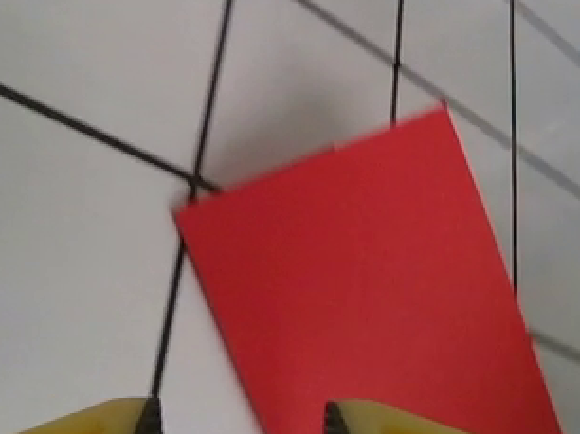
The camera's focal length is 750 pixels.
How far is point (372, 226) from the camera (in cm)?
25.1
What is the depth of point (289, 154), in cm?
29.4
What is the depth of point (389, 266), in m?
0.250
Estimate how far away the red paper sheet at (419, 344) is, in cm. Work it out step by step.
Physical size ≈ 9.5 cm
Opposite edges: (252, 405), (517, 309)
Size in pixels = sqrt((517 - 252)^2 + (405 - 309)^2) = 282 px
Depth = focal length * physical size / size in pixels = 750 * 9.5 / 282 = 25.3 cm
